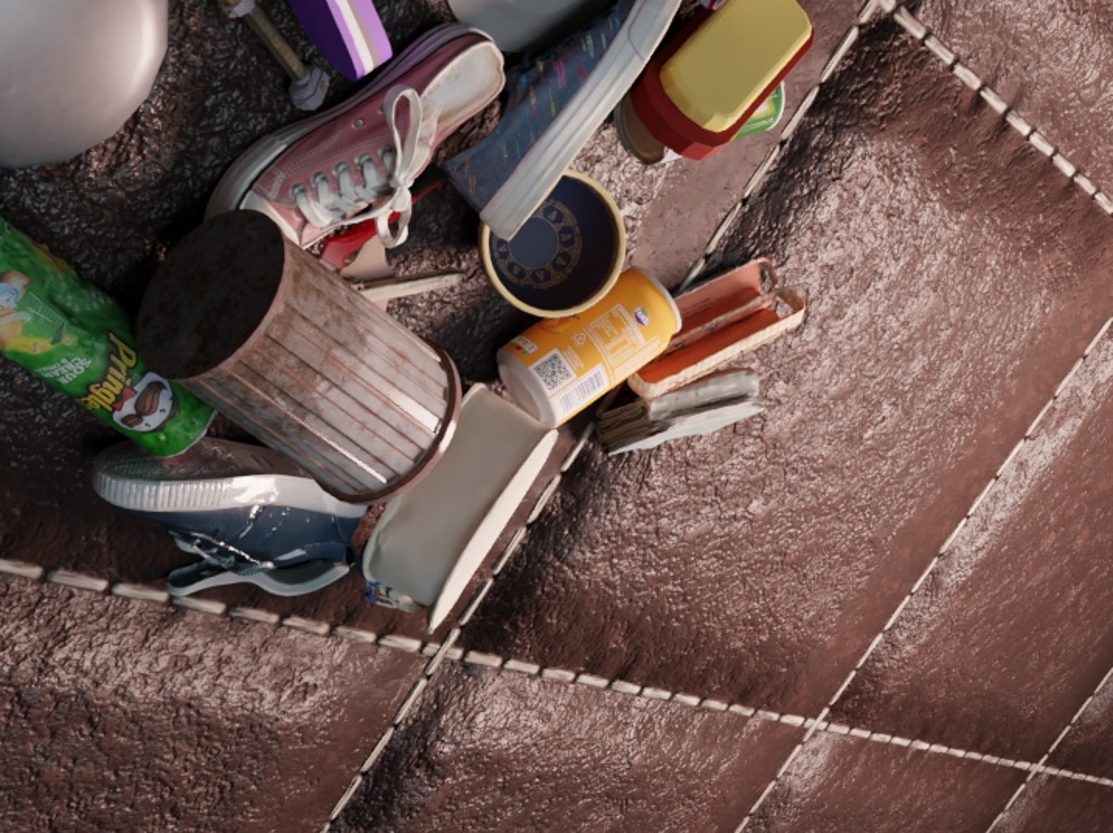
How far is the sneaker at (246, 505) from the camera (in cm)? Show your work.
Edges: (110, 446), (347, 565)
True size across the line of sight ≈ 19.4 cm
Size in the image = √((347 − 110)² + (565 − 446)²) = 265 px
Focal length ≈ 1420 px
Depth = focal length × true size ÷ size in the image = 1420 × 19.4 ÷ 265 = 104.0 cm
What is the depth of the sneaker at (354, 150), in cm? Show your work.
Edges: (206, 218), (488, 37)
True size across the line of sight ≈ 22.7 cm
Size in the image = √((488 − 206)² + (218 − 37)²) = 335 px
Depth = focal length × true size ÷ size in the image = 1420 × 22.7 ÷ 335 = 96.2 cm
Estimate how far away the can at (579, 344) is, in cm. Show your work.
Edges: (513, 400), (667, 291)
True size across the line of sight ≈ 15.6 cm
Size in the image = √((667 − 513)² + (400 − 291)²) = 189 px
Depth = focal length × true size ÷ size in the image = 1420 × 15.6 ÷ 189 = 117.2 cm
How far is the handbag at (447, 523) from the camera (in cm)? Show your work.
Edges: (508, 400), (375, 604)
True size across the line of sight ≈ 19.8 cm
Size in the image = √((508 − 375)² + (604 − 400)²) = 244 px
Depth = focal length × true size ÷ size in the image = 1420 × 19.8 ÷ 244 = 115.2 cm
